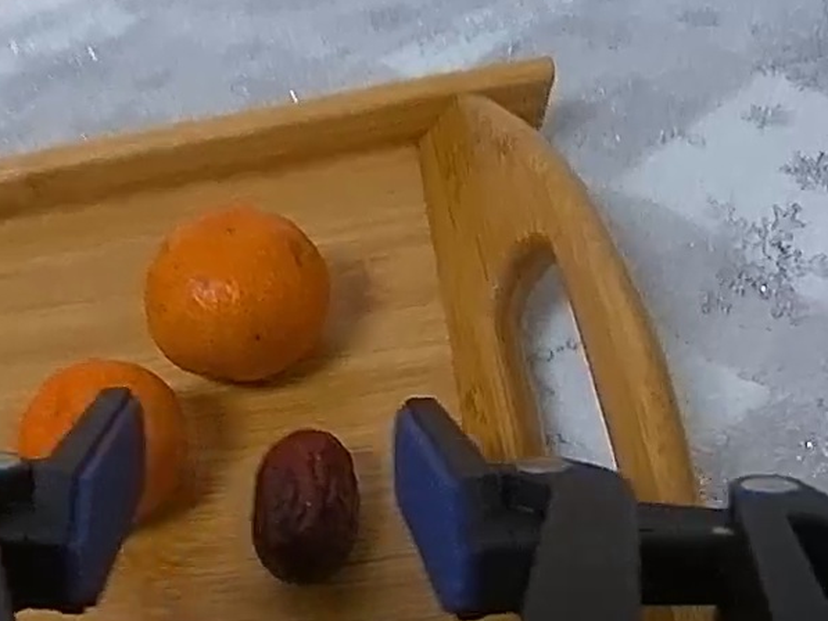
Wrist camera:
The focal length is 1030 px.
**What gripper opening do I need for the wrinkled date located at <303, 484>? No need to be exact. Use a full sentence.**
To fit around the wrinkled date located at <303, 484>, the fingers should spread 2 cm.

